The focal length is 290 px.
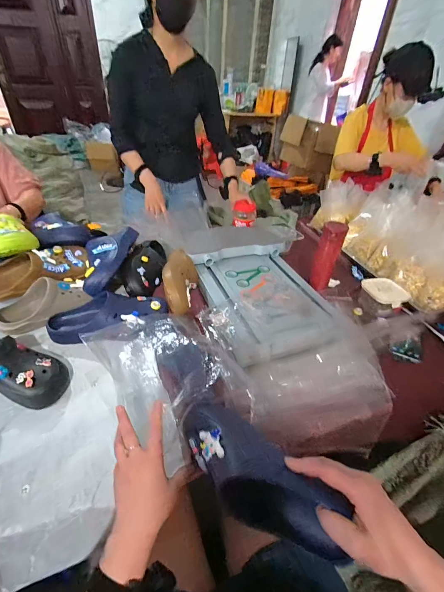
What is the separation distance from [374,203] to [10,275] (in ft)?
4.127

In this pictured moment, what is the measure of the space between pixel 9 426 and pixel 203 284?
21.75 inches

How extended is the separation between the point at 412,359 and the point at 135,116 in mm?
1276

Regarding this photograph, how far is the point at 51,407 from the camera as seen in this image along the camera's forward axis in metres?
0.556

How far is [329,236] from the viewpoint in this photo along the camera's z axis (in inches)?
32.25

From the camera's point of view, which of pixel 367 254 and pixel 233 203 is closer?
pixel 367 254

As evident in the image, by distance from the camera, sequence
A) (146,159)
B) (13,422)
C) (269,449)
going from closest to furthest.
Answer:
(269,449)
(13,422)
(146,159)

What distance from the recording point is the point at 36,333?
723mm

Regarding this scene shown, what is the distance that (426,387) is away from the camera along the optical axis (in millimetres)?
810

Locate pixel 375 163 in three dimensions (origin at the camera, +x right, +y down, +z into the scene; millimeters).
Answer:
(714, -610, 1410)

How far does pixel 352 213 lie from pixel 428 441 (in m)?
0.880

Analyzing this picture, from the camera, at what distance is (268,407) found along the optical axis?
0.582m

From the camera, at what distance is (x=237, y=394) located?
60.4cm

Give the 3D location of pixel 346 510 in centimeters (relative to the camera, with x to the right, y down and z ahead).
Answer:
(13.1, 22.6, 29.6)

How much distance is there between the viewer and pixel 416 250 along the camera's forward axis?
3.047 feet

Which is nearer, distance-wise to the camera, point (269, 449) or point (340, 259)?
point (269, 449)

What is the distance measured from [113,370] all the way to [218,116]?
3.796ft

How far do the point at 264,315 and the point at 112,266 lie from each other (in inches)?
16.41

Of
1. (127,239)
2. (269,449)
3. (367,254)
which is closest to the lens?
(269,449)

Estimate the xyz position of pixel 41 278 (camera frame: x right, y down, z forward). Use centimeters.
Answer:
(-46.9, -4.5, 74.2)

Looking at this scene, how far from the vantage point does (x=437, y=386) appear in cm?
79.4

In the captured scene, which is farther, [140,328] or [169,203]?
[169,203]

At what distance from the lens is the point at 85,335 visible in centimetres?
64.8
